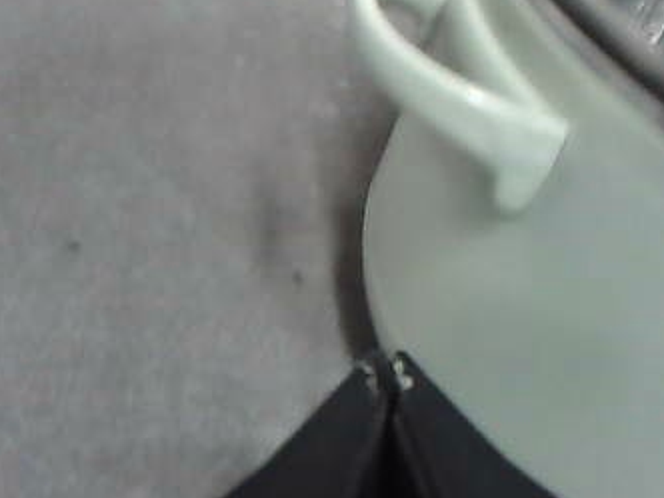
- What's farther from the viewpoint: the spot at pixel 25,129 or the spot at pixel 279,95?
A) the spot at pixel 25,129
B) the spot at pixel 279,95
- B
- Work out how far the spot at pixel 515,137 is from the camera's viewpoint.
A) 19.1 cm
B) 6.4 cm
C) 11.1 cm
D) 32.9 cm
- A
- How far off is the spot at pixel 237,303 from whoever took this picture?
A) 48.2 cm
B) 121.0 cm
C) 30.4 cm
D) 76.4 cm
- C
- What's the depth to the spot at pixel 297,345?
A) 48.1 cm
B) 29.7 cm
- B
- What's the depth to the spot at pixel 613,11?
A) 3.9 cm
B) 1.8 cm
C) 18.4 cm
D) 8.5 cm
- C
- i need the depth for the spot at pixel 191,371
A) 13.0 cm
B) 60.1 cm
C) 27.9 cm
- C
